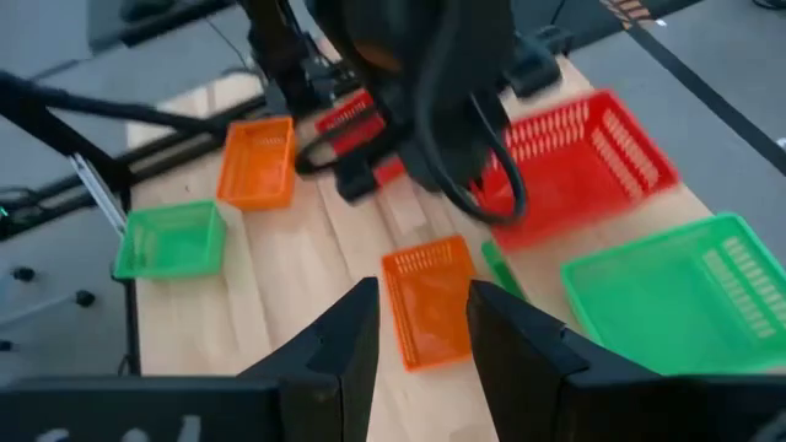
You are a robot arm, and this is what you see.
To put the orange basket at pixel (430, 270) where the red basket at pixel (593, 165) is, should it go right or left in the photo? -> right
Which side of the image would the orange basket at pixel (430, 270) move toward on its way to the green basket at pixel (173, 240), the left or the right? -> left
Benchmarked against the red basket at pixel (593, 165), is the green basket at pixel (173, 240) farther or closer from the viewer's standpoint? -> farther
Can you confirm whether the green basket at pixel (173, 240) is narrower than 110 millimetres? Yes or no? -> No
